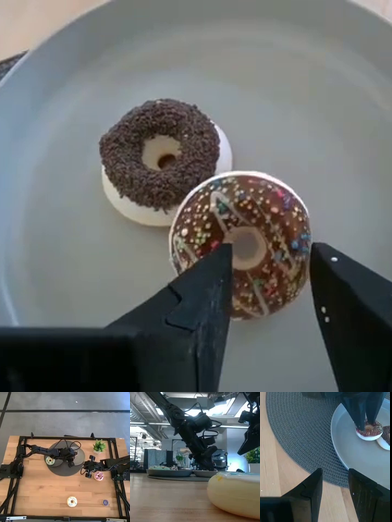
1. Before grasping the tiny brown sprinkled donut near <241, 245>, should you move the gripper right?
no
